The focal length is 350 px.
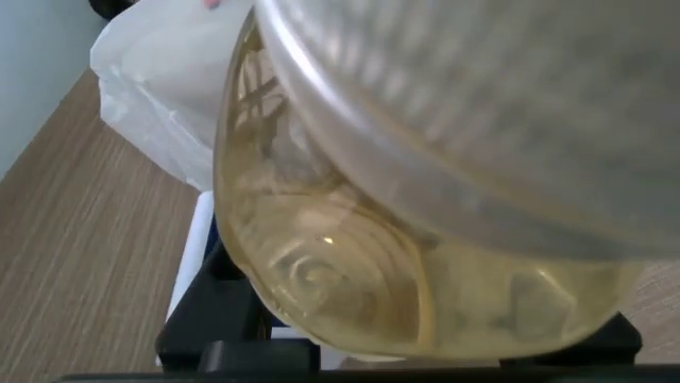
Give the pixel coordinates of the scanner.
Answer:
[202,255]

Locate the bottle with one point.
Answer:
(426,213)

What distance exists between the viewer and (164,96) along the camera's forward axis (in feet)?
0.790

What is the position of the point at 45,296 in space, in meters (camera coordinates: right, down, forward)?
(-0.165, 0.060, 0.192)

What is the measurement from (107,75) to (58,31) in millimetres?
1709

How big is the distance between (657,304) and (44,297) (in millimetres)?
421

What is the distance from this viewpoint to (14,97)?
1173 millimetres

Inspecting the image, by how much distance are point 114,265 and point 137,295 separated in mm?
26

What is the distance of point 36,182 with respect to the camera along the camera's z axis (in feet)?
0.769

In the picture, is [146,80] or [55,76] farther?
[55,76]

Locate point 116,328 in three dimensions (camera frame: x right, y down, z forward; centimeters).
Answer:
(-12.7, 7.8, 19.4)

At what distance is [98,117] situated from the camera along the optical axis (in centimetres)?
29.1

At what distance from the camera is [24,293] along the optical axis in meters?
0.190

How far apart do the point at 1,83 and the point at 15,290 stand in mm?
1468

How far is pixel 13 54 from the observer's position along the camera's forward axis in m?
1.285

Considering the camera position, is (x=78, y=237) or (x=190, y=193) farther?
(x=190, y=193)

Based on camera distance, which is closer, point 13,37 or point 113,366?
point 113,366

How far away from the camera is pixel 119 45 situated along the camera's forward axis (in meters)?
0.262

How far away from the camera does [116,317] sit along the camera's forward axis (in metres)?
0.197
